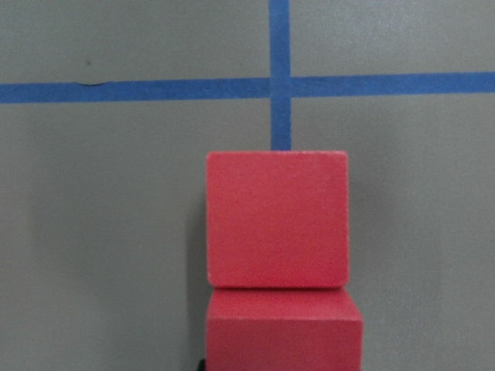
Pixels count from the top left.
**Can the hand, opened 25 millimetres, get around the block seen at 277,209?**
No.

